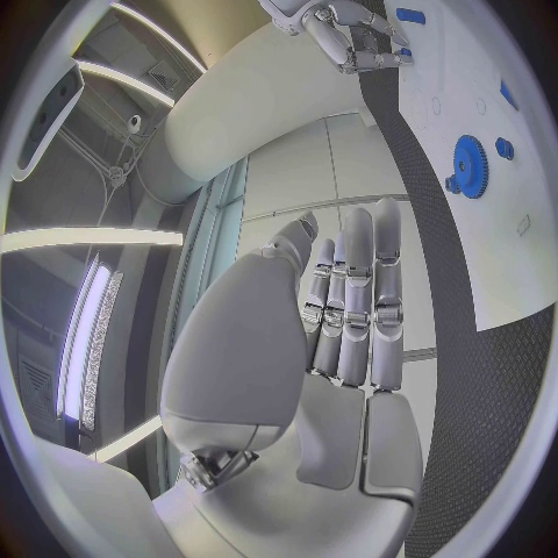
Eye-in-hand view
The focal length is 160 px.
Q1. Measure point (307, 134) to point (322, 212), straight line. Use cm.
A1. 71.6 cm

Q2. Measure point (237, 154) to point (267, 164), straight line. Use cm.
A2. 37.1 cm

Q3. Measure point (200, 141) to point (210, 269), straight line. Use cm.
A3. 116.3 cm

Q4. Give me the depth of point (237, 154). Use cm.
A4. 118.2 cm

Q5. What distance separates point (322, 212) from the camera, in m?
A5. 1.112 m

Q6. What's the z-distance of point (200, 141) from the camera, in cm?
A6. 104.7 cm

